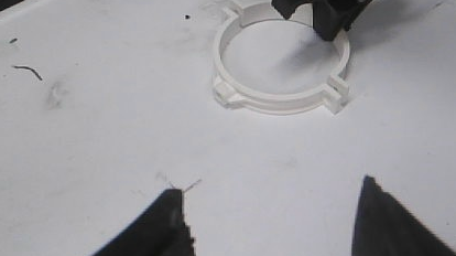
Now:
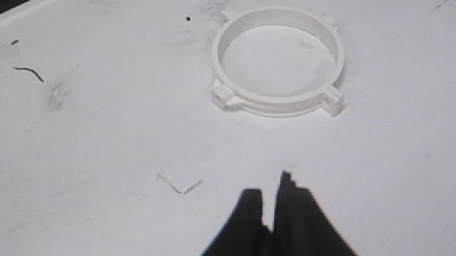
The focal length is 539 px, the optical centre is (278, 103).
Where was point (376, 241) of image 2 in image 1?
hidden
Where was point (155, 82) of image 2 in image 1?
[155, 80]
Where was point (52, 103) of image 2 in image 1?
[51, 101]
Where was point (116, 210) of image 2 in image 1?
[116, 208]
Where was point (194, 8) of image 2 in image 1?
[193, 6]
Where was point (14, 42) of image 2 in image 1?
[13, 41]
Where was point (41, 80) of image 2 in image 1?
[40, 78]
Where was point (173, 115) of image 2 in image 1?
[173, 113]
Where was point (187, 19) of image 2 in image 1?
[186, 17]
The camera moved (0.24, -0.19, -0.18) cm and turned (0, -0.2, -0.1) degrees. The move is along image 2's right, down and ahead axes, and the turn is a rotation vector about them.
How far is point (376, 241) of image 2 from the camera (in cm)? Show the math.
Match in image 1: hidden, so can't triangulate
Depth ≈ 39.0 cm
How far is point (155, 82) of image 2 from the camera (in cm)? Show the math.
Match in image 1: (155, 80)
Lens distortion: small
Without the rotation = (155, 80) rotated by (0, 0.2, 0.1) degrees = (157, 80)
Parallax in x = 157 − 155 = 2 px, too small to triangulate
Depth ≈ 48.0 cm
